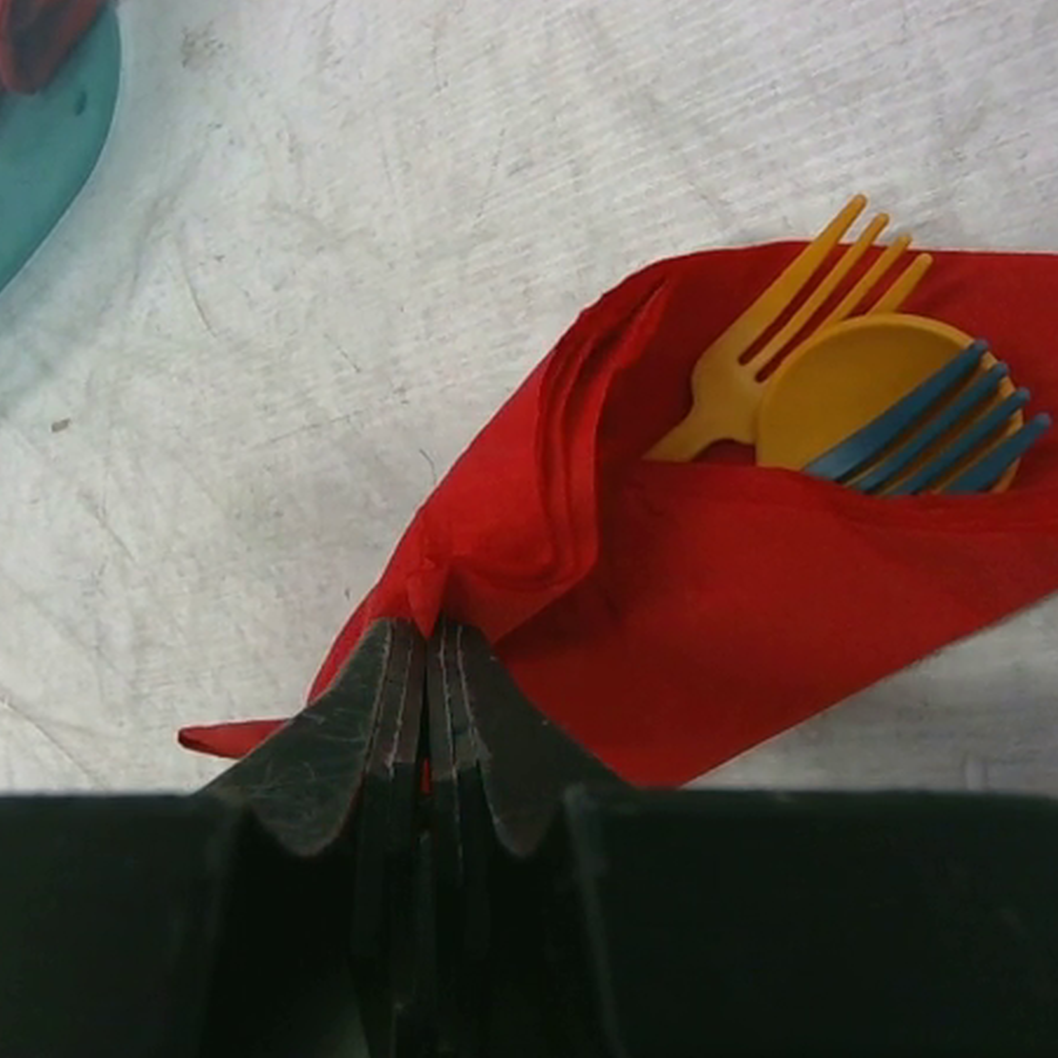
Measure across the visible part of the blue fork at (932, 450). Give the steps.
Physical size ≈ 1.9 cm
Edges: (896, 402), (961, 490)
Size in pixels = √((961 - 896)² + (490 - 402)²) = 109 px
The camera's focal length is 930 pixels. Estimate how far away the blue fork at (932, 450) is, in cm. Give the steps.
Distance from the camera = focal length × physical size / size in pixels = 930 × 1.9 / 109 = 16.2 cm
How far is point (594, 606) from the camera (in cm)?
17.9
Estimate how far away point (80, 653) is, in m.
0.311
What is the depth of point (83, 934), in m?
0.030
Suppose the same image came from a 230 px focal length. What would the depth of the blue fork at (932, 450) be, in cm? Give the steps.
Distance from the camera = focal length × physical size / size in pixels = 230 × 1.9 / 109 = 4.0 cm
